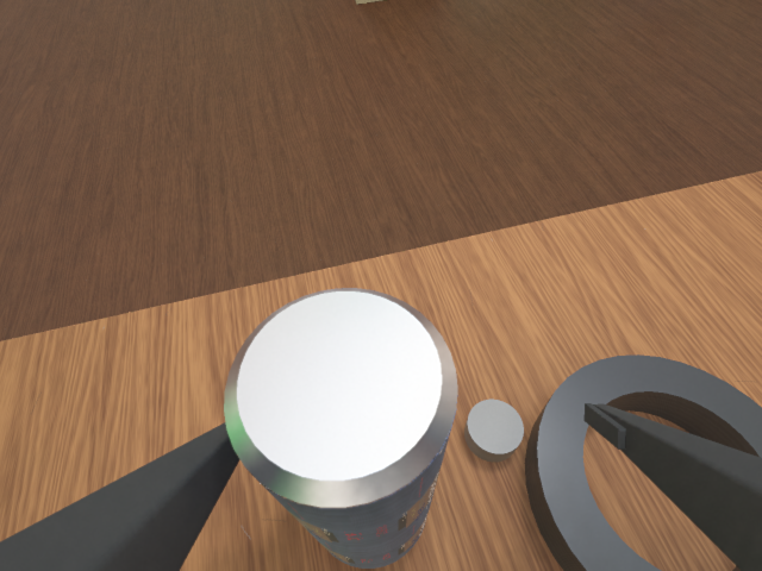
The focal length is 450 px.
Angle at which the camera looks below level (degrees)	53
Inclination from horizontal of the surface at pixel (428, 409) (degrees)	1
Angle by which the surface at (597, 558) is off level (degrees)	0
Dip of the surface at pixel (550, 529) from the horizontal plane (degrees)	90
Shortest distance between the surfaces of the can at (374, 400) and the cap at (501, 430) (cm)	3
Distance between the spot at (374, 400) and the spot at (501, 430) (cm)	14
